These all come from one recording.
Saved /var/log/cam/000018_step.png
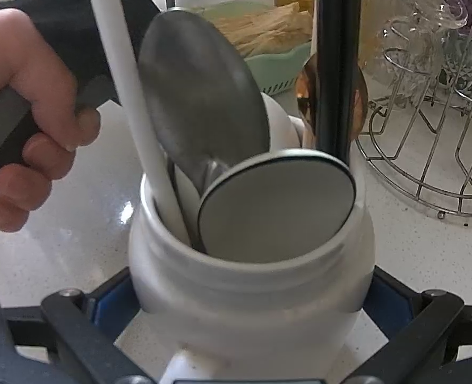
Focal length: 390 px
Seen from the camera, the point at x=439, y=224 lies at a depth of twenty-six centimetres.
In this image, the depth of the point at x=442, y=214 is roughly twenty-six centimetres.
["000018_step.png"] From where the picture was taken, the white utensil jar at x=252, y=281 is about eight centimetres away.
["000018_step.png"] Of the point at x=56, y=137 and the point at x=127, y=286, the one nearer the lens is the point at x=127, y=286.
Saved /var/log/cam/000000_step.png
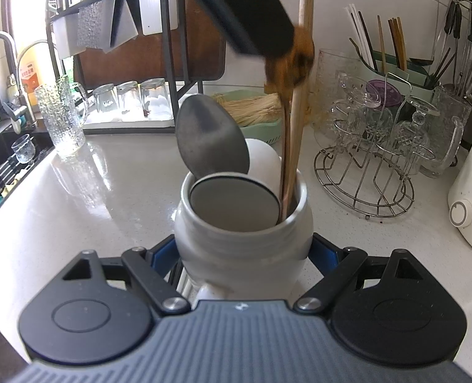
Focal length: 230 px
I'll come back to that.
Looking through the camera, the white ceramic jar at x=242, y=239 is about nine centimetres away.
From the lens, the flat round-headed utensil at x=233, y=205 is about ten centimetres away.
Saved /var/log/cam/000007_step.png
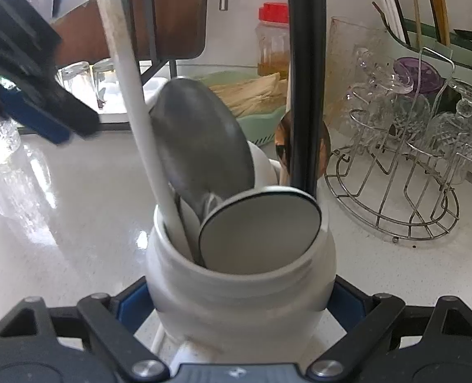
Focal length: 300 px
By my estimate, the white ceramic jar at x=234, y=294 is eight centimetres from the camera.
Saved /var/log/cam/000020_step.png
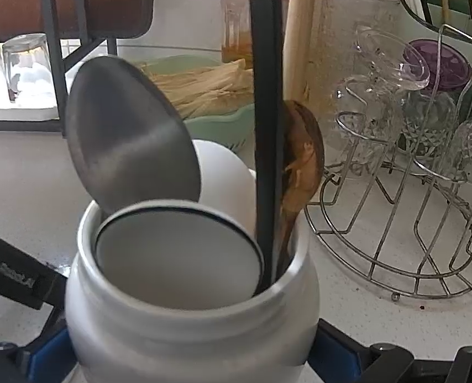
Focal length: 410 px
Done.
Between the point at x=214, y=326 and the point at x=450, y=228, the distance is thirty centimetres.
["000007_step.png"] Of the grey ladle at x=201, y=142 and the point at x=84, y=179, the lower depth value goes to the grey ladle at x=201, y=142.
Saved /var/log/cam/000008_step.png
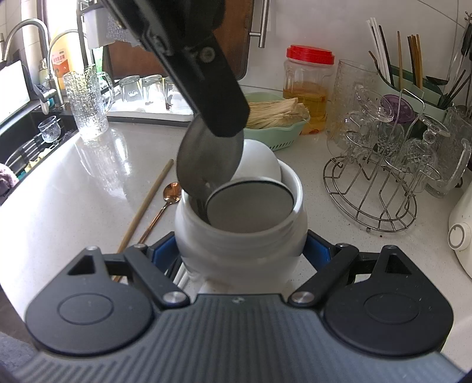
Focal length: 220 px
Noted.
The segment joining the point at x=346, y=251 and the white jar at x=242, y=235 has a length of five centimetres.
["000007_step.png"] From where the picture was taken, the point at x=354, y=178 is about thirty-two centimetres away.
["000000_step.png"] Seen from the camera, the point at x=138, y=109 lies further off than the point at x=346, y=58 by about eleven centimetres.
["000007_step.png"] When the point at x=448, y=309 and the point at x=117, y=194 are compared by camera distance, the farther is the point at x=117, y=194.
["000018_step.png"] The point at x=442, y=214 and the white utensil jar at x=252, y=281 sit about twenty-three centimetres from each other.
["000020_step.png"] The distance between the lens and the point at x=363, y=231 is thirty centimetres.
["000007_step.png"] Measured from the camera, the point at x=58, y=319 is seven centimetres away.
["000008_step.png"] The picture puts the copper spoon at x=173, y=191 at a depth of twenty-eight centimetres.
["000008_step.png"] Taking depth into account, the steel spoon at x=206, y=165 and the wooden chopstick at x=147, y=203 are twenty centimetres apart.
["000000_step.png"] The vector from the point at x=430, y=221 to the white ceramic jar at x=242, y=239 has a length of thirty-two centimetres.
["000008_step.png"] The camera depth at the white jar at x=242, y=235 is eight centimetres.
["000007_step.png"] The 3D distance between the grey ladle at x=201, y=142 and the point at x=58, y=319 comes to seven centimetres.
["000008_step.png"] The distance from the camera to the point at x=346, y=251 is eight centimetres.
